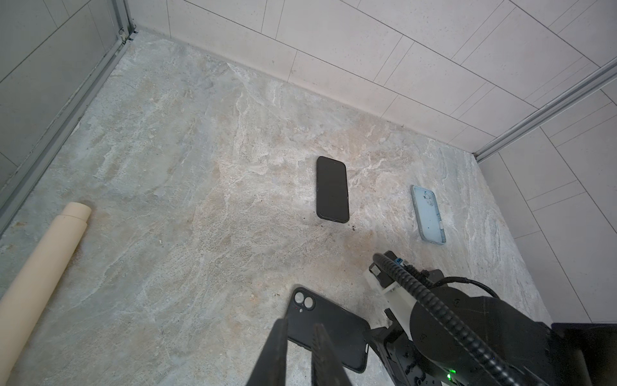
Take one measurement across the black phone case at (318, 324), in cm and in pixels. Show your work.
Actual size: about 15.2 cm
Edges: (287, 309), (367, 349)
Size in pixels = sqrt((367 - 287)^2 + (349 - 309)^2) = 89 px
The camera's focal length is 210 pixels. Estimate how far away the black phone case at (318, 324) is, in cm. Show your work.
Distance = focal length * actual size / size in pixels = 210 * 15.2 / 89 = 35.9 cm
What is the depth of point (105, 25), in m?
0.468
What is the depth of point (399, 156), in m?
0.646
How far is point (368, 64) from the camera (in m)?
0.587
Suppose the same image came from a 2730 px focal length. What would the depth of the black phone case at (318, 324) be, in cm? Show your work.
Distance = focal length * actual size / size in pixels = 2730 * 15.2 / 89 = 466.2 cm
